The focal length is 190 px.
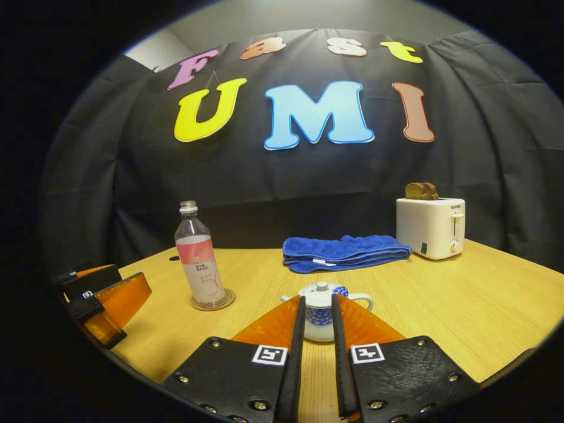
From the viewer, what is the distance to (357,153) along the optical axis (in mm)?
568

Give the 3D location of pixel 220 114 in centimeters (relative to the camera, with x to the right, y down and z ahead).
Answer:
(-24.8, -40.5, 59.7)

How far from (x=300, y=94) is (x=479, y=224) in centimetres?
89.5

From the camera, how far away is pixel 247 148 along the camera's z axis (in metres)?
0.629

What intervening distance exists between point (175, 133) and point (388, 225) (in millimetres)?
933

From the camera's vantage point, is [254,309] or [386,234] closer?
[254,309]

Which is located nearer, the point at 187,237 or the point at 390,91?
the point at 187,237

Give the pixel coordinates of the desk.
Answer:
(468, 317)

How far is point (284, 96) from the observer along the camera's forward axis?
1.963 feet

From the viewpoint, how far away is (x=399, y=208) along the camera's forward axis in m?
0.505

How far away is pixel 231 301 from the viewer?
29.3 cm

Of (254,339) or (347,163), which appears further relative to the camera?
(347,163)

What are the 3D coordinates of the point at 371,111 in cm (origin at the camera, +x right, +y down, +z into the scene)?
(30.7, -42.9, 54.8)

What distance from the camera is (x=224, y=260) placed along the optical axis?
1.819 feet

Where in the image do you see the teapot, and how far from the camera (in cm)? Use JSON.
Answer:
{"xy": [320, 311], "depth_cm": 16.4}

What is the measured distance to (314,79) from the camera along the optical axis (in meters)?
0.580

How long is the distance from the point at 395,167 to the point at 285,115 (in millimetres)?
443

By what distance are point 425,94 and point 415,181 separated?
50.5cm

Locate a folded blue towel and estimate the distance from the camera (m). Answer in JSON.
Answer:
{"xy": [345, 252], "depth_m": 0.439}

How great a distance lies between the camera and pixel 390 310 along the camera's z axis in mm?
201

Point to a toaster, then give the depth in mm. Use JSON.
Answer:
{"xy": [430, 228], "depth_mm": 337}
